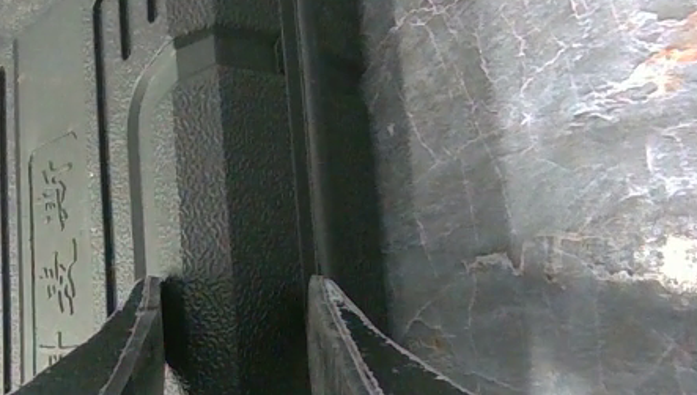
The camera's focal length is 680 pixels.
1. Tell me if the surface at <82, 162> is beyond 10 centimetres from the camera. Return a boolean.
True
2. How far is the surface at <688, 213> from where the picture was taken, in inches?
5.1 inches.
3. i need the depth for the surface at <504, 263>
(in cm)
15.9 centimetres.
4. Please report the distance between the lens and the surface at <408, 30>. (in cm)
18.3 centimetres.
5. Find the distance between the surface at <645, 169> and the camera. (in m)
0.136 metres.
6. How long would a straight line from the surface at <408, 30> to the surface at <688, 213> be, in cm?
8.3 centimetres.
